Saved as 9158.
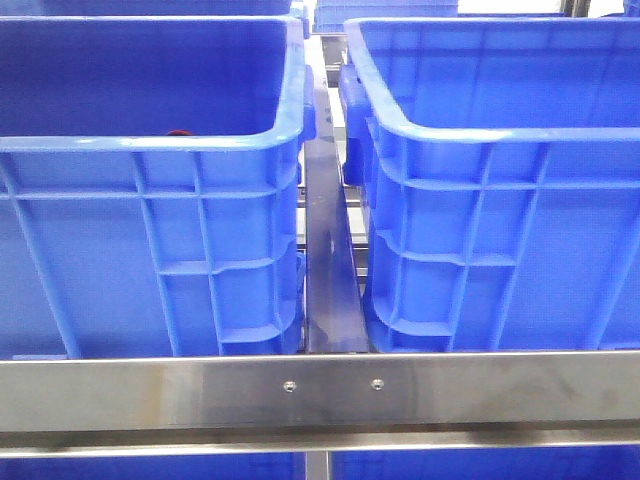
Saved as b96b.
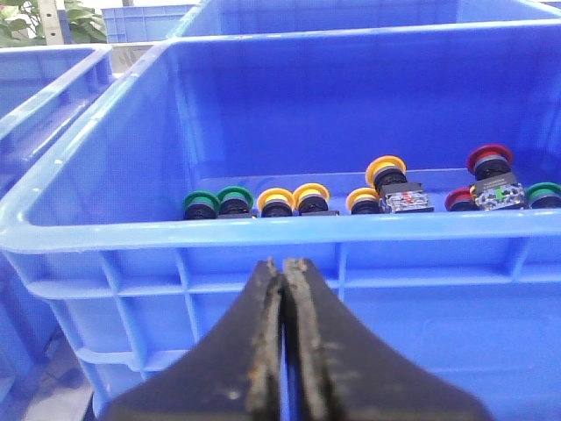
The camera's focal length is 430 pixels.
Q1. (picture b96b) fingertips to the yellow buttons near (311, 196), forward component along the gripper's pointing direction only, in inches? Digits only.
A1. 11

